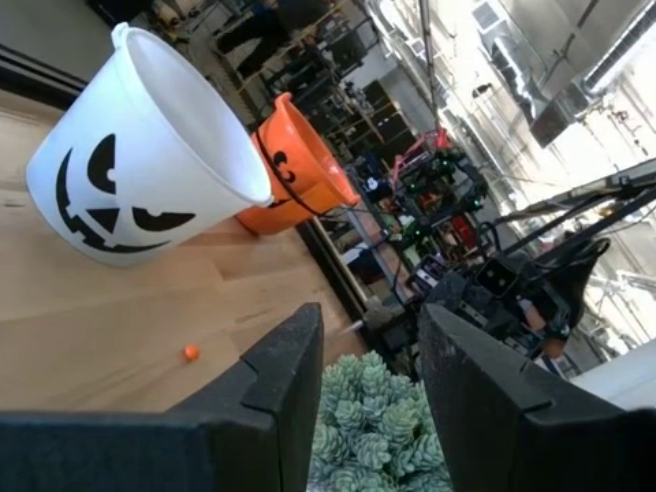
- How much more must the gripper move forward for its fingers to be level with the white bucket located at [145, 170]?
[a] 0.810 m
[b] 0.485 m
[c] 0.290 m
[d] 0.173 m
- d
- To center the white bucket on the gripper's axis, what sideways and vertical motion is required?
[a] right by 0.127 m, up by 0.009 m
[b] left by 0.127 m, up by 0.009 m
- b
